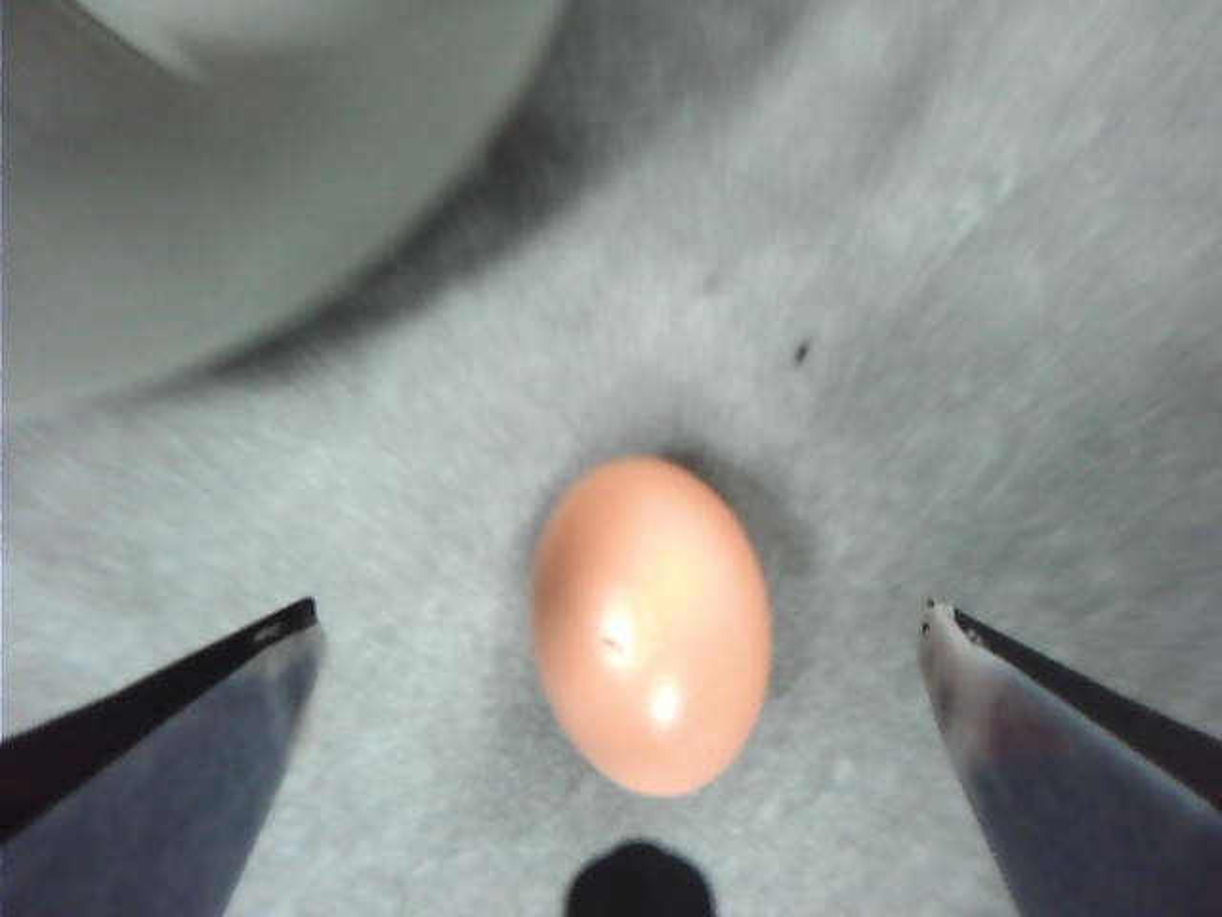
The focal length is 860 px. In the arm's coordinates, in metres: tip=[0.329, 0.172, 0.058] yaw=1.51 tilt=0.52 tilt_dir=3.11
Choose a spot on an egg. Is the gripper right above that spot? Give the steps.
Egg: at (652, 619)
Where the gripper would land: (626, 617)
Error right in the picture ≈ 0.004 m
Error up in the picture ≈ -0.001 m
Picture right, in the arm's axes = (cos(yaw), sin(yaw)) = (cos(1.51), sin(1.51)) = (0.061, 0.998)
Picture up, in the arm's axes = (-sin(yaw), cos(yaw)) = (-0.998, 0.061)
Move = error right × picture right + error up × picture up = 0.004 × (0.061, 0.998) + (-0.001) × (-0.998, 0.061) = (0.001, 0.004) m
New position = tip + move = (0.329, 0.172) + (0.001, 0.004) = (0.330, 0.176) m
Distance to move = √(0.001² + 0.004²) = 0.004 m
Lined up (within 0.02 m)? 0.004 < 0.02, so yes
